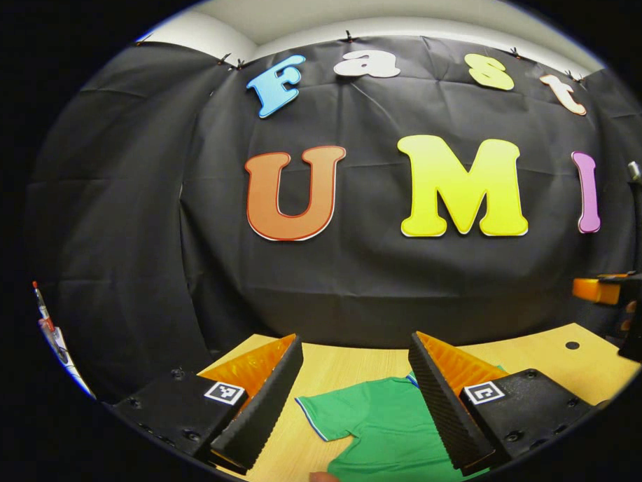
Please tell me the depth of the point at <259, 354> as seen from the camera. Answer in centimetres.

I'd estimate 11.5 cm.

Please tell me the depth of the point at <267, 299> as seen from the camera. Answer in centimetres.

I'd estimate 59.2 cm.

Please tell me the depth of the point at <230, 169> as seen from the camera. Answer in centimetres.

I'd estimate 63.8 cm.

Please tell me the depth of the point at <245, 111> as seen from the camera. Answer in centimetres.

I'd estimate 65.7 cm.

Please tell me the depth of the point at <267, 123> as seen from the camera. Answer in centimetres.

I'd estimate 63.9 cm.

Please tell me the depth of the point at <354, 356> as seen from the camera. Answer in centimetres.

I'd estimate 47.2 cm.

